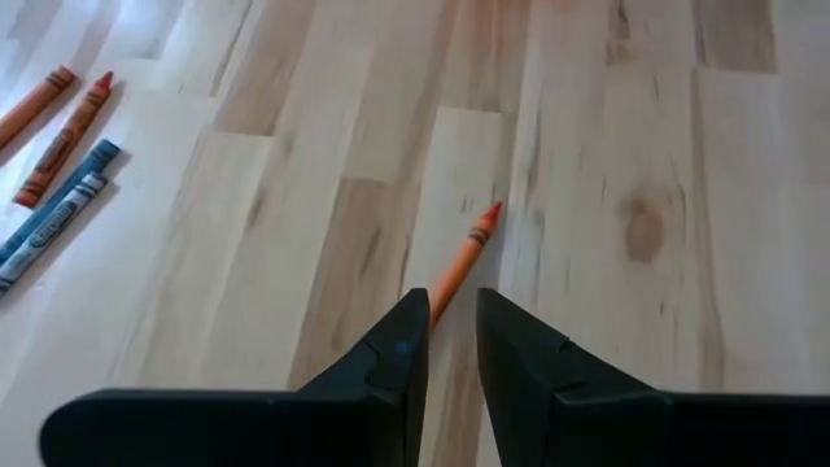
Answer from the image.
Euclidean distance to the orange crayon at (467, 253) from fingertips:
9.0 cm.
